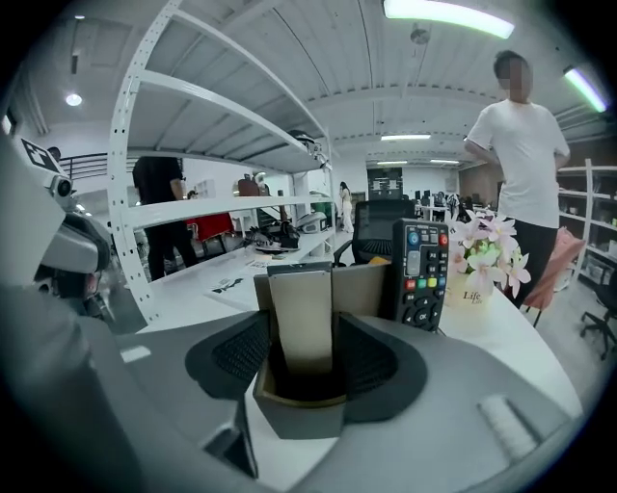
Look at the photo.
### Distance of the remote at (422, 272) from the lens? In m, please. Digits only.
0.09

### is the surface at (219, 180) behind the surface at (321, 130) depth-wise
yes

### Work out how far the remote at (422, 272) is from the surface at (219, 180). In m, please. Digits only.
5.11

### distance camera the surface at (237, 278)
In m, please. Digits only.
0.43

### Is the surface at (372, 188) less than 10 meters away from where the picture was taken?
yes

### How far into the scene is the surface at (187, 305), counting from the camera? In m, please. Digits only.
0.30

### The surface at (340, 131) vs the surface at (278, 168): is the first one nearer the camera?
no

